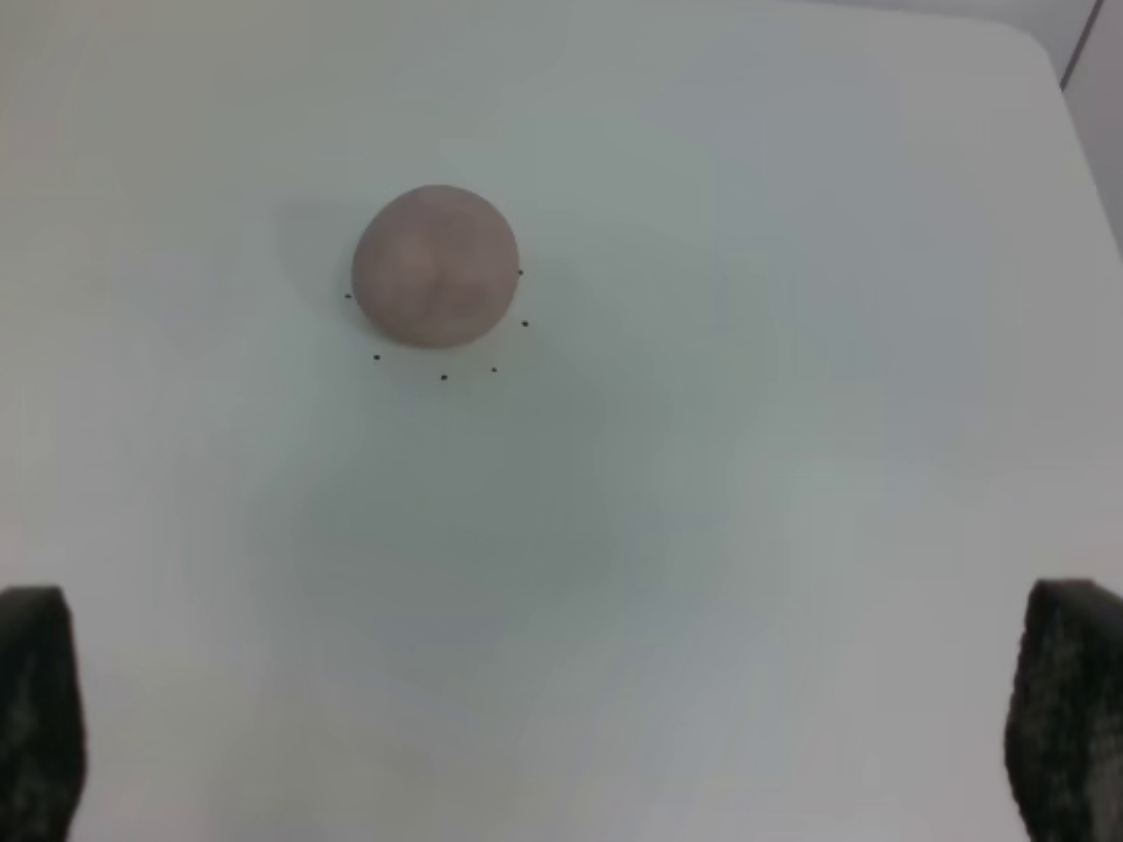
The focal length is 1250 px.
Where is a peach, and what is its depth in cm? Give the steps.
Location: (440, 263)
Opposite edges: (360, 242), (514, 293)
Span in pixels = sqrt((514 - 360)**2 + (293 - 242)**2) = 162 px
True span ~ 6.4 cm
Depth = focal length * true span / span in pixels = 1250 * 6.4 / 162 = 49.4 cm
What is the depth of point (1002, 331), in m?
0.525
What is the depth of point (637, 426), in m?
0.479
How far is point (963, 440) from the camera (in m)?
0.485
